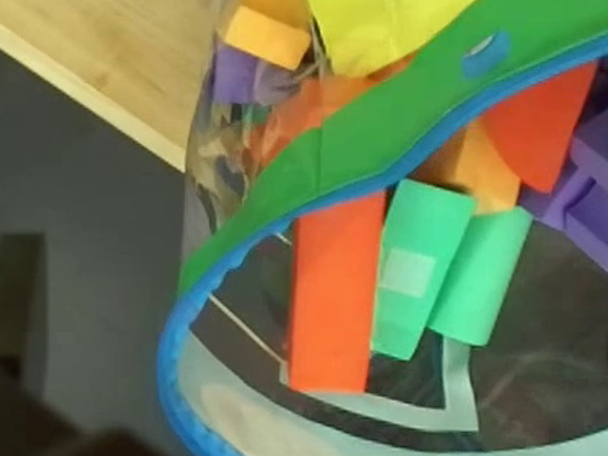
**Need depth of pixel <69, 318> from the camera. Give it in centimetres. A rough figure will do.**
Approximately 249 centimetres.

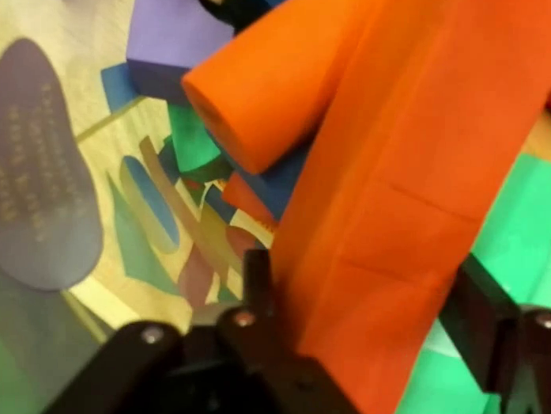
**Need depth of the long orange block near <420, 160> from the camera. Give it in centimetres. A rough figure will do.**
Approximately 14 centimetres.

